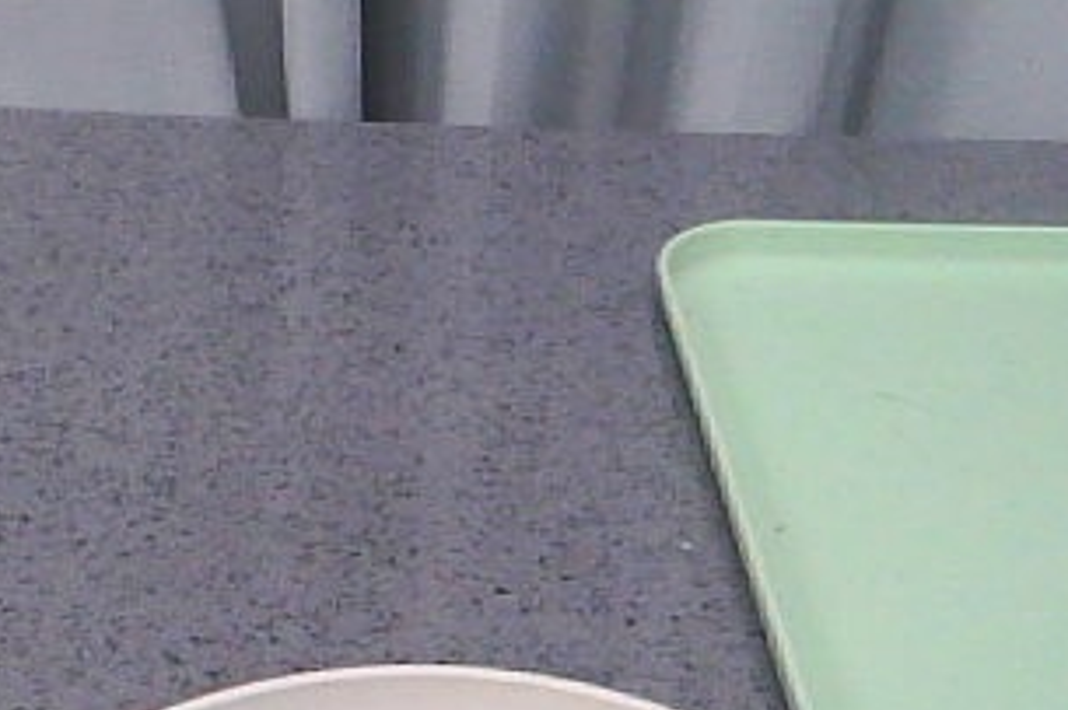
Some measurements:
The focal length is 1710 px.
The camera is 253 millimeters above the table.
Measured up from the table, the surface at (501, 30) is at 33 millimeters.
